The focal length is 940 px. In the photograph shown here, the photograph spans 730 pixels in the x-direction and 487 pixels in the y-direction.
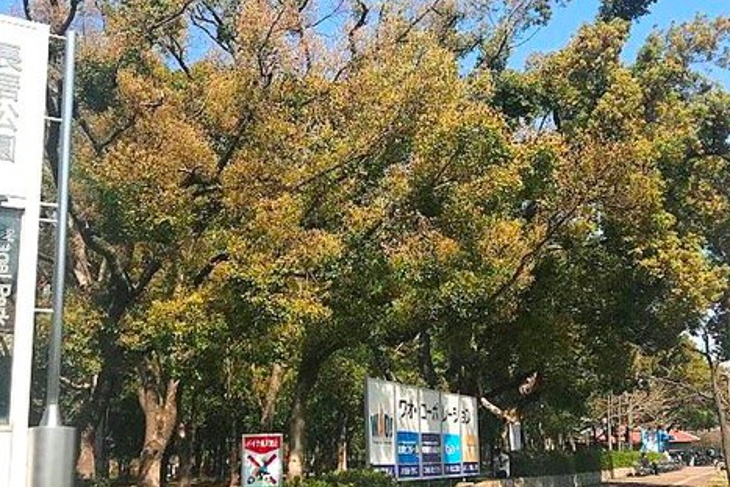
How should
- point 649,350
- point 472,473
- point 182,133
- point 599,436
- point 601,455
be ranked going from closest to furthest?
point 182,133 → point 472,473 → point 649,350 → point 601,455 → point 599,436

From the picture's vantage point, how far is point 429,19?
2500 centimetres

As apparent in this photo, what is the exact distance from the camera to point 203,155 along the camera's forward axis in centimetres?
1580

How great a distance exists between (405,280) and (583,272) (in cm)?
999

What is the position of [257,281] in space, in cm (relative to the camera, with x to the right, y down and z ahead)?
(-164, 59, 1441)

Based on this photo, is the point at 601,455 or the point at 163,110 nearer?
the point at 163,110

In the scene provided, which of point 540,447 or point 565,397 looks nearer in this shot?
point 565,397

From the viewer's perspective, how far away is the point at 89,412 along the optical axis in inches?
804

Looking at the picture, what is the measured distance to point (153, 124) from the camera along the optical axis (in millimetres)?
16311

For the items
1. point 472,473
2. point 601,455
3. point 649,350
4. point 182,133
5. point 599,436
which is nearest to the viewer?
point 182,133

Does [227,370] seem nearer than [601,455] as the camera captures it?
Yes

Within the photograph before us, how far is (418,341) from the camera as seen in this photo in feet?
90.5

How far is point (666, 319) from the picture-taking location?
24744 mm

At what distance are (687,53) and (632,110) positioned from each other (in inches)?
209

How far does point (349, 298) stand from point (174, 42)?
6.86m

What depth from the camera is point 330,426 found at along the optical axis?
44671 millimetres

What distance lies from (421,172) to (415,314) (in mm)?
4040

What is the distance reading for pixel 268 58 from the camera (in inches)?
659

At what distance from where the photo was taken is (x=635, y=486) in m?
39.0

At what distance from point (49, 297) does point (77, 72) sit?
4916mm

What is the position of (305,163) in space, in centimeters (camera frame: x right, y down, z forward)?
(-104, -141, 1656)

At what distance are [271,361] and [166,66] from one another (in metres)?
6.44

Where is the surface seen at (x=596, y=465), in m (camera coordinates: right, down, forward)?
(10.74, 10.33, 42.91)
